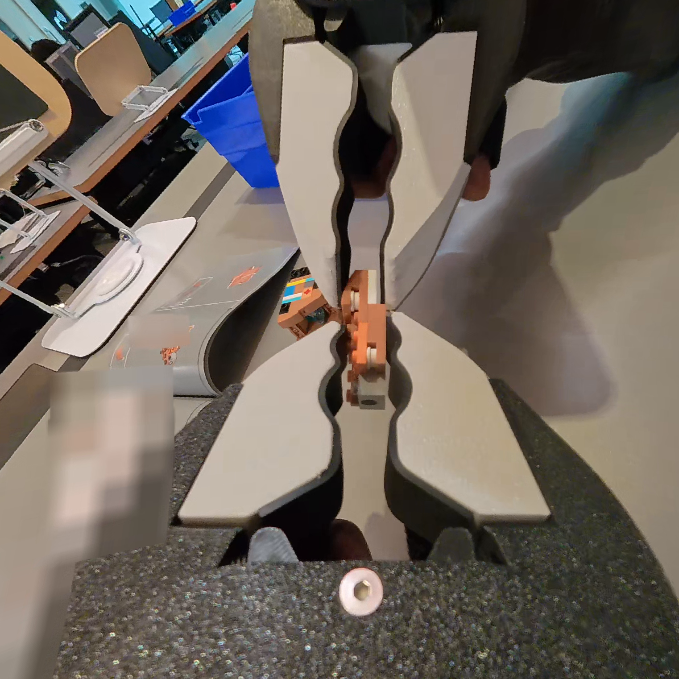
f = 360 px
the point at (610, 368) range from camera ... 16.3 cm
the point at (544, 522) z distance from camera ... 5.9 cm
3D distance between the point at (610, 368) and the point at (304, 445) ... 16.3 cm
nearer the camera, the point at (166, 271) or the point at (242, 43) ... The point at (166, 271)
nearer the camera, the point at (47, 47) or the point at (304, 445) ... The point at (304, 445)
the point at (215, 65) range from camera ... 187.7 cm
